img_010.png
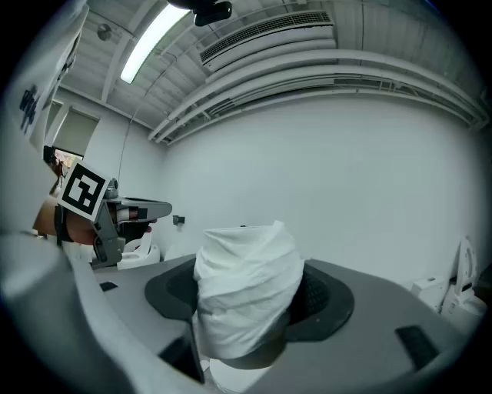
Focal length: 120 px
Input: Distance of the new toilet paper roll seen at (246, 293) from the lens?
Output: around 62 millimetres
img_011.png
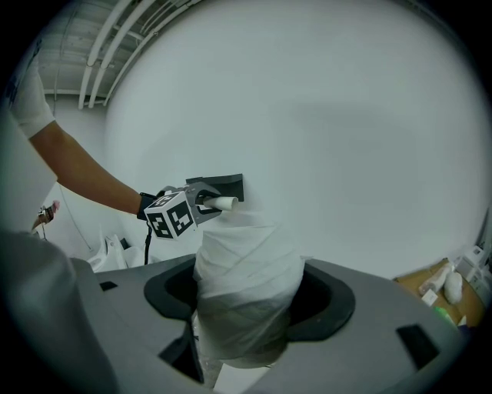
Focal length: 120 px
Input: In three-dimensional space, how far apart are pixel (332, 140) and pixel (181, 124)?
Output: around 556 millimetres
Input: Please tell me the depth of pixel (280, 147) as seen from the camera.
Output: around 317 millimetres
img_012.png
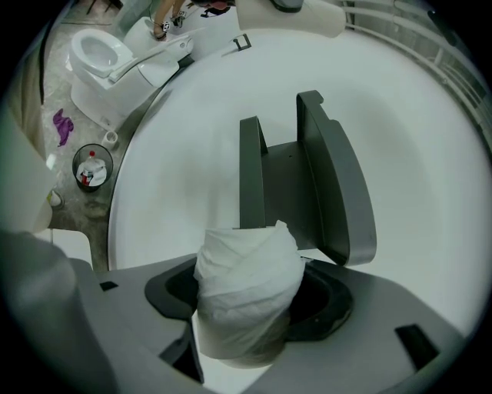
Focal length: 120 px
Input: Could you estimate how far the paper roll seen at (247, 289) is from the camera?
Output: around 65 millimetres
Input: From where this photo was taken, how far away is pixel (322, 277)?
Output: around 60 millimetres
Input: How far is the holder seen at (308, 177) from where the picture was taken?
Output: around 166 millimetres
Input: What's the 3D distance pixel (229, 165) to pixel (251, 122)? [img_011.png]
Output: around 156 millimetres
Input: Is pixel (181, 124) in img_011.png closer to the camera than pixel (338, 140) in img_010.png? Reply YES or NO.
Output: YES
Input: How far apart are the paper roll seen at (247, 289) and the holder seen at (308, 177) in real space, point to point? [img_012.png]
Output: around 165 millimetres
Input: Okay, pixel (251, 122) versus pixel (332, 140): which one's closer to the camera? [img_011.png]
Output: pixel (332, 140)
